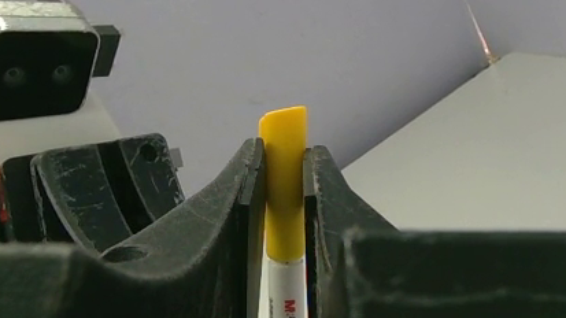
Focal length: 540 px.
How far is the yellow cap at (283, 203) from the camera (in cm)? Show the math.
Physical size ≈ 4.1 cm
Edges: (283, 110), (283, 261)
Apparent size = 261 - 110 = 151 px
Depth = focal length × physical size / apparent size = 540 × 4.1 / 151 = 14.7 cm
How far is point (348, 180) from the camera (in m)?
0.759
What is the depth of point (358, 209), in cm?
9.6
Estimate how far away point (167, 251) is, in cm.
7.5
